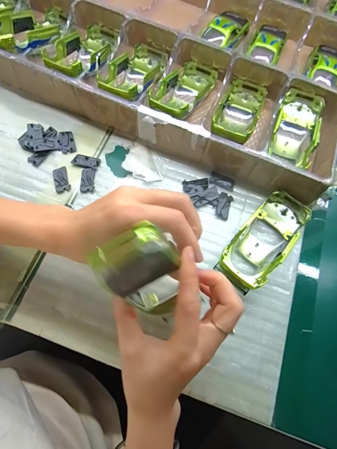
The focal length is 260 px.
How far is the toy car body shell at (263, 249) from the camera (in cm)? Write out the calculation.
Edge pixels: (298, 201), (232, 283)
True size ~ 12.1 cm
Apparent size = sqrt((298 - 232)**2 + (283 - 201)**2) = 105 px
Depth = focal length * true size / apparent size = 260 * 12.1 / 105 = 30.0 cm
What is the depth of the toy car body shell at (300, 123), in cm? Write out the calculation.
Edge pixels: (315, 94), (295, 166)
True size ~ 10.0 cm
Apparent size = sqrt((315 - 295)**2 + (166 - 94)**2) = 75 px
Depth = focal length * true size / apparent size = 260 * 10.0 / 75 = 34.7 cm
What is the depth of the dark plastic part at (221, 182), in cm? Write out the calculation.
Edge pixels: (209, 176), (233, 186)
True size ~ 3.4 cm
Apparent size = sqrt((233 - 209)**2 + (186 - 176)**2) = 26 px
Depth = focal length * true size / apparent size = 260 * 3.4 / 26 = 34.0 cm
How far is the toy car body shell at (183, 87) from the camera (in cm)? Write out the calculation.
Edge pixels: (202, 65), (161, 112)
True size ~ 8.5 cm
Apparent size = sqrt((202 - 161)**2 + (112 - 65)**2) = 62 px
Depth = focal length * true size / apparent size = 260 * 8.5 / 62 = 35.6 cm
